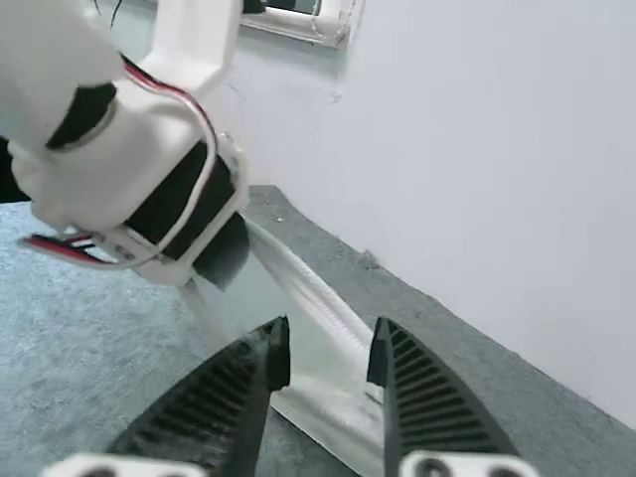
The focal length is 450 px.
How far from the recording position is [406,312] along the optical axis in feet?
1.420

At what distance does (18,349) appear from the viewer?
311 mm

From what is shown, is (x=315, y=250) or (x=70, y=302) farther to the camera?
(x=315, y=250)

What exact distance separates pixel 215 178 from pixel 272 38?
59.1cm

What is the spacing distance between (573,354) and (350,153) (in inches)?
13.17

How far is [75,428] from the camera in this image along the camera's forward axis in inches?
10.66

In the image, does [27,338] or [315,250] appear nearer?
[27,338]

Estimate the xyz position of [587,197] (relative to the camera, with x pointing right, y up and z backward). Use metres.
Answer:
(0.223, 0.036, -0.385)

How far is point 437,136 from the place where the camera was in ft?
1.570

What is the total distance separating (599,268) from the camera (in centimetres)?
38.6

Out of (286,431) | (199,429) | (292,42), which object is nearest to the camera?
(199,429)

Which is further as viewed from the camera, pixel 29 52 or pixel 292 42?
pixel 292 42

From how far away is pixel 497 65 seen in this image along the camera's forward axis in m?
0.420

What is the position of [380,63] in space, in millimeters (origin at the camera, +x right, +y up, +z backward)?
(61, 203, -518)

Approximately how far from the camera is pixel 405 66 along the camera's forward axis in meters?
0.492

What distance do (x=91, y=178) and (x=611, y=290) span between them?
1.331ft

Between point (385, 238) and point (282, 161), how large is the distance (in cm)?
22.9

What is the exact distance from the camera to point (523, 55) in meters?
0.402

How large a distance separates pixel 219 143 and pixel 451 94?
384mm

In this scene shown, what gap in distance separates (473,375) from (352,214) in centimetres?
26.1

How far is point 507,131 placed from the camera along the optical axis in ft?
1.391

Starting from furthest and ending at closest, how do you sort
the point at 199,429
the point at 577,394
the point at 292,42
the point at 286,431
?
1. the point at 292,42
2. the point at 577,394
3. the point at 286,431
4. the point at 199,429

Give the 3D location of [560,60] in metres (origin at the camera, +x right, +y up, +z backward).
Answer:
(0.198, 0.152, -0.381)
